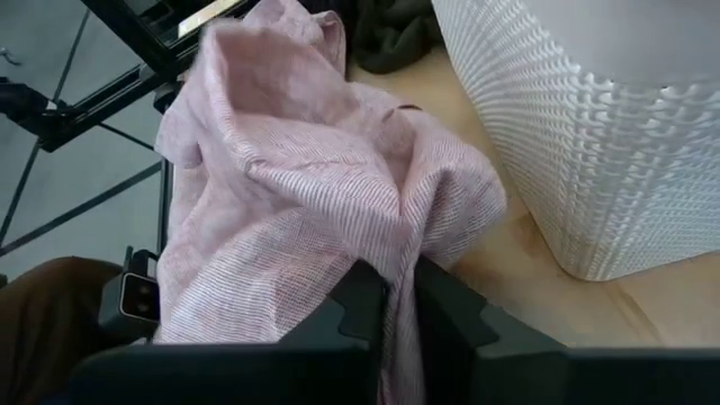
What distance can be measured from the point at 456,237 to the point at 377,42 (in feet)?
1.198

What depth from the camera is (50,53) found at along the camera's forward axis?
3.224 meters

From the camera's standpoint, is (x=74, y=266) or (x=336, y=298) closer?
(x=336, y=298)

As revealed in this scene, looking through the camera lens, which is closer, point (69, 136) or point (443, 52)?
point (443, 52)

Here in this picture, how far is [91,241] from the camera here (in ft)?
5.823

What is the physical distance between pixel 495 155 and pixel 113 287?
0.360 m

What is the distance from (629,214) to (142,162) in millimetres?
2233

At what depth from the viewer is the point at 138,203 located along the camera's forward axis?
177.7 centimetres

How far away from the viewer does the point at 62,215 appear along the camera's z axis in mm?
1994

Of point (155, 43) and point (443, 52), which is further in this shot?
point (155, 43)

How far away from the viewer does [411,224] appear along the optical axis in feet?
0.296

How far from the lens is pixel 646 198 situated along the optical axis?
0.145 metres

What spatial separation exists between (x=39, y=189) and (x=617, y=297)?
9.797 ft

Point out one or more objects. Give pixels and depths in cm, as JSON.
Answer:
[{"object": "pink garment", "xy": [396, 243], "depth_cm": 9.0}]

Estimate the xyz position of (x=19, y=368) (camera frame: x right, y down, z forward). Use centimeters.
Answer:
(-39.2, 18.6, 41.4)

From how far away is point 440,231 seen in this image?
0.104m

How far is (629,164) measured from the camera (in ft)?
0.421

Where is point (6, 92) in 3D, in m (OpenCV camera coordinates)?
(-0.563, -0.178, 0.571)
